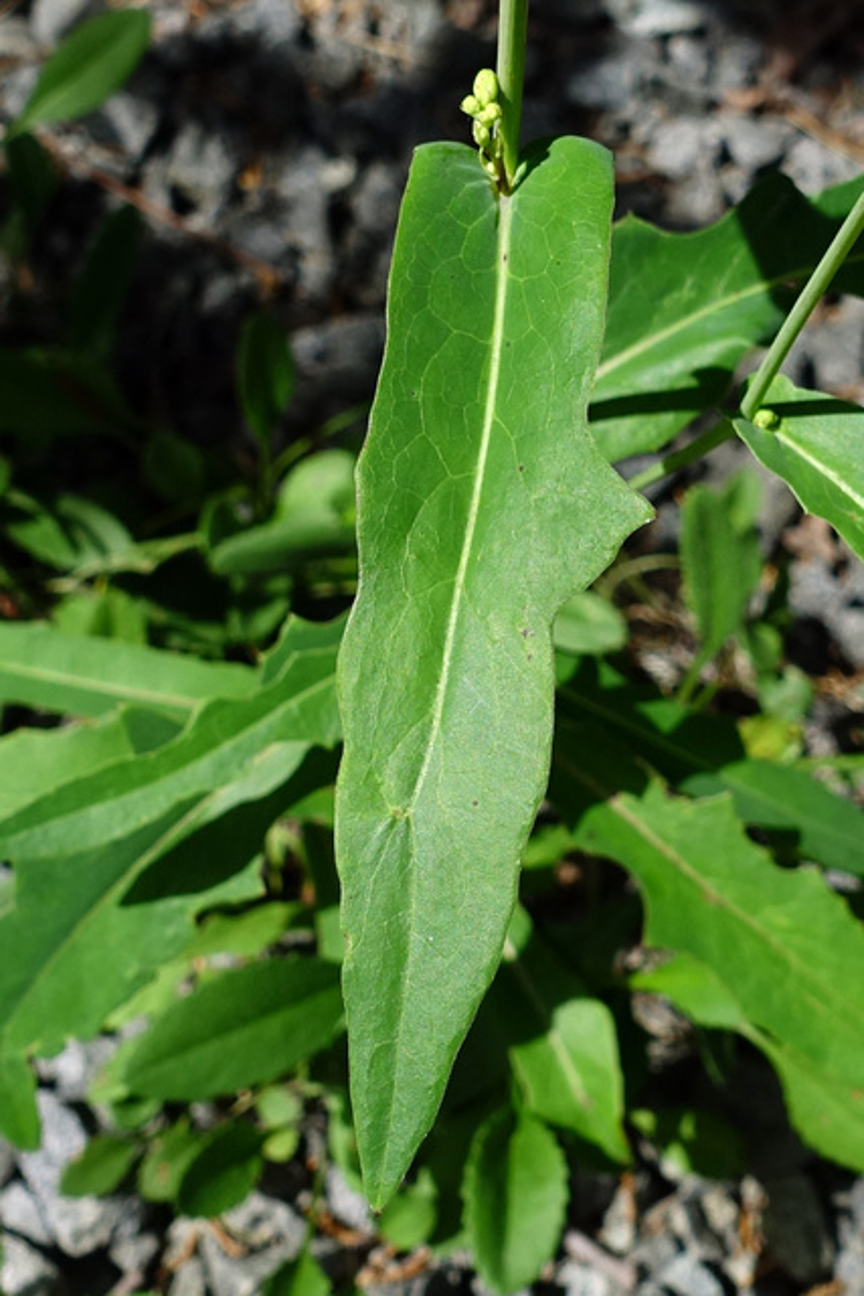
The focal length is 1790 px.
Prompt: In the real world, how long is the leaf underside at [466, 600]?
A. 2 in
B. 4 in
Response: B. 4 in

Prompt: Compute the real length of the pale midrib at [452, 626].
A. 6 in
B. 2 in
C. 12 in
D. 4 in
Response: D. 4 in

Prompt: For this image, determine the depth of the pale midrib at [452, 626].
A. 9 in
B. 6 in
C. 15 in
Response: B. 6 in

